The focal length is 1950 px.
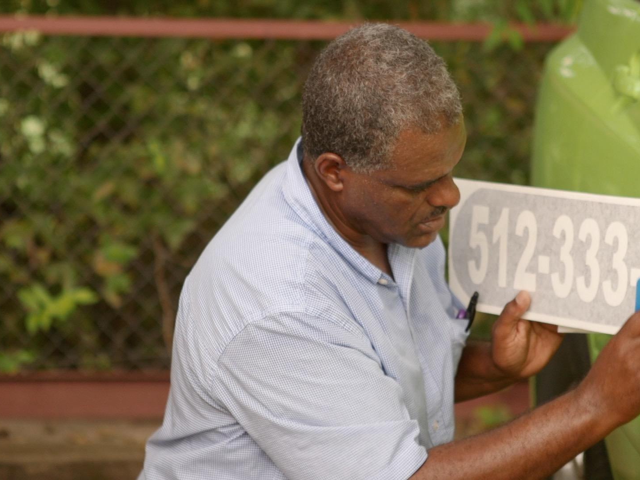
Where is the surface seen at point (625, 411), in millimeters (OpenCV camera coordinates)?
(520, 292, 3312)

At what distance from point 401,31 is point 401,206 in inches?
12.5

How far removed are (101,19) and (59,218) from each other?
112cm

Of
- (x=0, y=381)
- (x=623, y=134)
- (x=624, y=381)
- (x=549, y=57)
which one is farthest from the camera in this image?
(x=0, y=381)

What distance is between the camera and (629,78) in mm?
4155

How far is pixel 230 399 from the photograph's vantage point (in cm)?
346

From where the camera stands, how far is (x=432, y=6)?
29.5 feet

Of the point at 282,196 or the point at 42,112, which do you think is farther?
the point at 42,112

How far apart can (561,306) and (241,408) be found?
0.70 metres

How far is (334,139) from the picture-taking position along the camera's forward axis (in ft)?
11.4

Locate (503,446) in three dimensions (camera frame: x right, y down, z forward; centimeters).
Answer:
(32, 36, 344)

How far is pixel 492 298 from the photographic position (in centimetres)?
401

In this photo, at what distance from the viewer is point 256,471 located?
3.67 meters

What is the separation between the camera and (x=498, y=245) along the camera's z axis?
13.0 feet

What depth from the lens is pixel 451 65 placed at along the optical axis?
8230 mm

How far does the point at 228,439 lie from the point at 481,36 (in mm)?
4131

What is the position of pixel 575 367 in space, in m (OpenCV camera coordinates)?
(0.61, 0.30, 4.65)

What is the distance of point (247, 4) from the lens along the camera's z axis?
28.6 ft

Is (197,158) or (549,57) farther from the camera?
(197,158)

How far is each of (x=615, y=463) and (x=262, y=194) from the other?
3.03 ft

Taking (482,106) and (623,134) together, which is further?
(482,106)

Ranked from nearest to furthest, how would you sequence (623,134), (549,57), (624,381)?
(624,381)
(623,134)
(549,57)

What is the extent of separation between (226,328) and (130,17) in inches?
209
